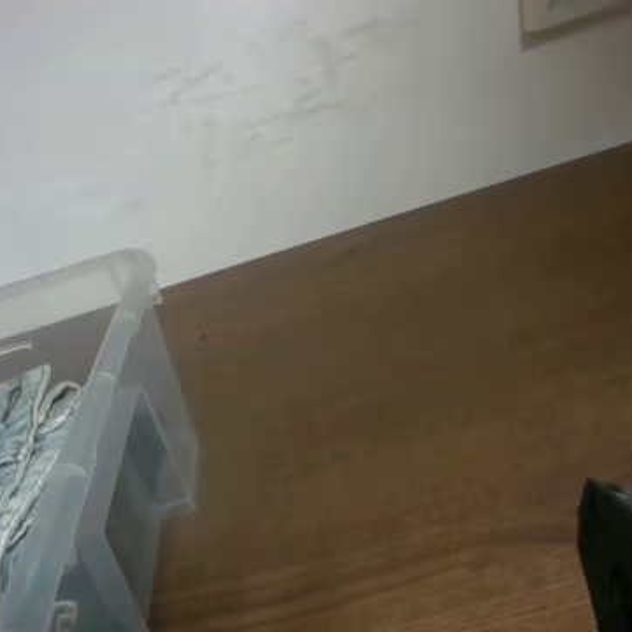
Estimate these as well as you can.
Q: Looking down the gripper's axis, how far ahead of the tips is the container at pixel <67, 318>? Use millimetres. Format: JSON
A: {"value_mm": 249}
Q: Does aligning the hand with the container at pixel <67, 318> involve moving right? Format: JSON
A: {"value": false}
